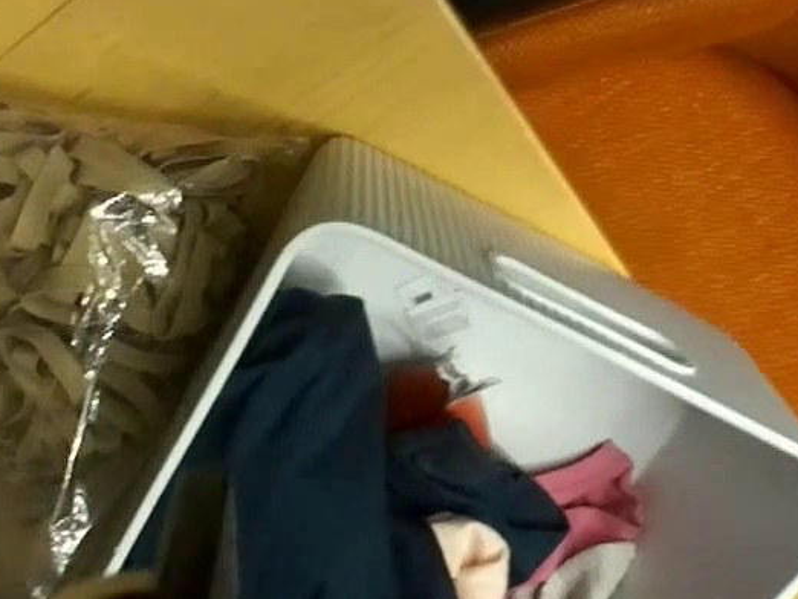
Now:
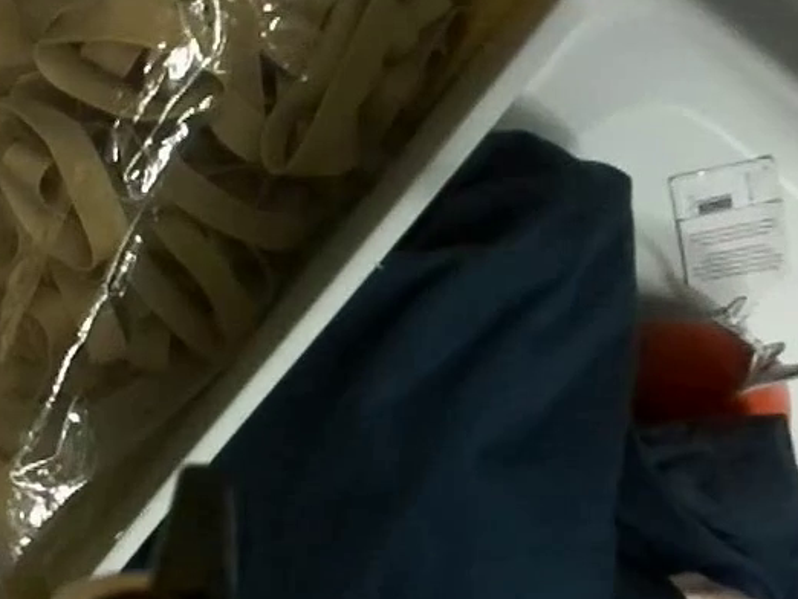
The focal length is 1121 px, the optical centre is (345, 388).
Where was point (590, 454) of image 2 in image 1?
[359, 461]
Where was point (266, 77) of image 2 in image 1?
[149, 291]
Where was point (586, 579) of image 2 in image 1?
[366, 527]
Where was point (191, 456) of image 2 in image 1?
[146, 499]
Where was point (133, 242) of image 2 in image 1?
[95, 394]
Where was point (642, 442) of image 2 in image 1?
[398, 445]
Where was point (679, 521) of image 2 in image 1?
[426, 485]
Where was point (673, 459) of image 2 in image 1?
[416, 451]
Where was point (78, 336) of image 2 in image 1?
[72, 448]
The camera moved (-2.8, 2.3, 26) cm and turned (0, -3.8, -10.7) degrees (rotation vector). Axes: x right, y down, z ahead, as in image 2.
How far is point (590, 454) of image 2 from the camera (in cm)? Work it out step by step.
Match in image 1: (359, 461)
Lens distortion: small
With the camera's turn undone = (359, 461) rotated by (0, 3.8, 10.7) degrees = (419, 469)
Parallax in x = 419 - 590 = -171 px
Pixels from centre = 419 - 345 = 74 px
Depth = (focal length × move right - pixels from centre × move ahead) / parallax = (1121 × (-2.8) - 74 × 26) / (-171) = (-3138.8 - 1924) / (-171) = -5062.8 / (-171) = 29.6 cm
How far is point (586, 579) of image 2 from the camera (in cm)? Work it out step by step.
Match in image 1: (366, 527)
Lens distortion: small
With the camera's turn undone = (366, 527) rotated by (0, 3.8, 10.7) degrees = (414, 536)
Parallax in x = 414 - 586 = -172 px
Pixels from centre = 414 - 345 = 69 px
Depth = (focal length × move right - pixels from centre × move ahead) / parallax = (1121 × (-2.8) - 69 × 26) / (-172) = (-3138.8 - 1794) / (-172) = -4932.8 / (-172) = 28.7 cm
